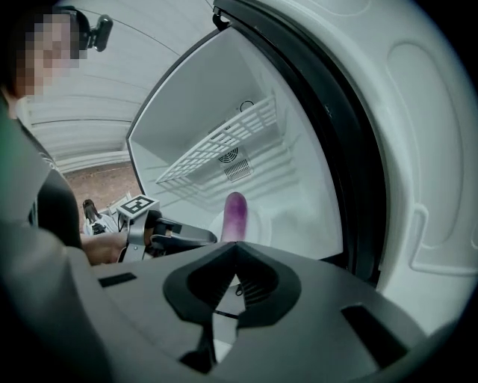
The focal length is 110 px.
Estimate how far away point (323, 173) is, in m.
0.122
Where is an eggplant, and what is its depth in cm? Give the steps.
Pixel: (235, 215)
Edges: (223, 216), (247, 218)
Apparent span = √((247 − 223)² + (218 − 216)²) = 24 px
Real span ≈ 4.1 cm
Depth = focal length × real span ÷ apparent span = 110 × 4.1 ÷ 24 = 18.8 cm
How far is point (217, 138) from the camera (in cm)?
21.9
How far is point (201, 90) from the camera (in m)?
0.218
